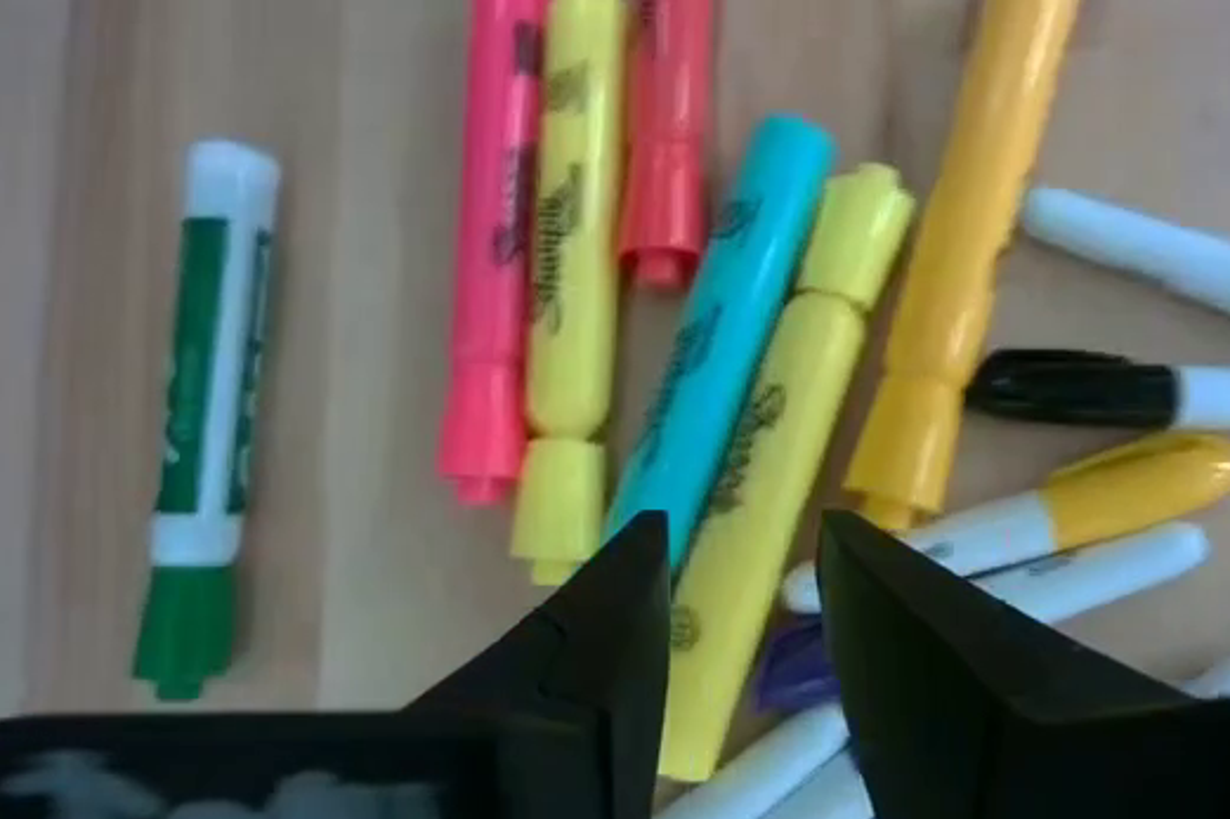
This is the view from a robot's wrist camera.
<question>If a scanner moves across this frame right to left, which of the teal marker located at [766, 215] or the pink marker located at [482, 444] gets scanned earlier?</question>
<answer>the teal marker</answer>
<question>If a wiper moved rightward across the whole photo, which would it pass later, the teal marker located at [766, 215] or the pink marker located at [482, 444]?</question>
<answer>the teal marker</answer>
